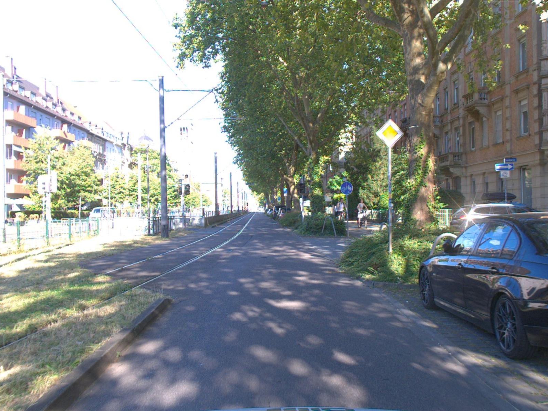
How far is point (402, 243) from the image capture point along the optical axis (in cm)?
1180

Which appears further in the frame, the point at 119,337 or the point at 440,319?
the point at 440,319

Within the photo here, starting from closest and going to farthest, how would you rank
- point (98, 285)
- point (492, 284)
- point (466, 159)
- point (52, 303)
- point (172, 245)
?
point (492, 284) → point (52, 303) → point (98, 285) → point (172, 245) → point (466, 159)

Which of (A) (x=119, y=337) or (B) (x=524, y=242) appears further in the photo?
(A) (x=119, y=337)

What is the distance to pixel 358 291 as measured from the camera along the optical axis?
412 inches

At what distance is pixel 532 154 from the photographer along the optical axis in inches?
1215

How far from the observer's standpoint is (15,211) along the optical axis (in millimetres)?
71111

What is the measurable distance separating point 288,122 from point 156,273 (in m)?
27.9

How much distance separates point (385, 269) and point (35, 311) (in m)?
6.42

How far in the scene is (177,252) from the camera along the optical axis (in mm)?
20510

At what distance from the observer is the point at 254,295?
9903 millimetres

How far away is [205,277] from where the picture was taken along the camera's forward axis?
1273cm

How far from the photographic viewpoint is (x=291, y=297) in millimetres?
9683

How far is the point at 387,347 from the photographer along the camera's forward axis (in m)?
6.24

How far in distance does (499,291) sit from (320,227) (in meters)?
22.7

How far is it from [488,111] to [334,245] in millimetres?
19570

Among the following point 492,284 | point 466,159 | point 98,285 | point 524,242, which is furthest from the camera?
point 466,159

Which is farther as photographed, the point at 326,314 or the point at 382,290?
the point at 382,290

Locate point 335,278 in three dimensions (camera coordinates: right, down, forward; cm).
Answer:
(136, 156, 1231)

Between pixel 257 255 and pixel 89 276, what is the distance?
6.96m

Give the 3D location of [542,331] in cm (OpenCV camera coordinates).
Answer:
(245, 110, 501)

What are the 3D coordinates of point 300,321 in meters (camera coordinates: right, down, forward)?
(0.37, 1.54, 7.71)

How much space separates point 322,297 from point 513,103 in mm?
27975
